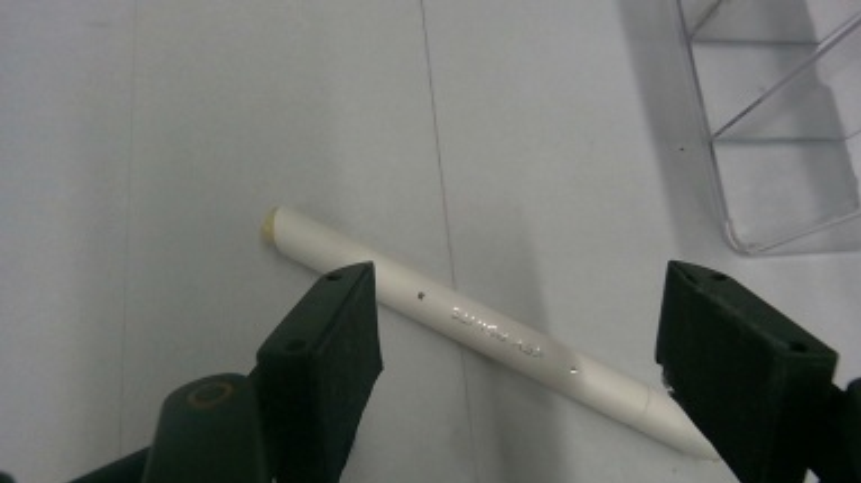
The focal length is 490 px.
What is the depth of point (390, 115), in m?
0.16
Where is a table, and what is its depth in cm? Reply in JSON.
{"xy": [169, 135], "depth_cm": 14.8}
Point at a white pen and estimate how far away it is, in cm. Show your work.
Location: (484, 326)
Opposite edges: (486, 353), (504, 314)
Span in pixels = √((504 − 486)² + (353 − 314)²) = 43 px
True span ≈ 1.2 cm
Distance from the camera = focal length × true span ÷ span in pixels = 490 × 1.2 ÷ 43 = 13.7 cm
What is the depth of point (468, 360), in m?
0.15
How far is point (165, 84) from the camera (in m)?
0.15
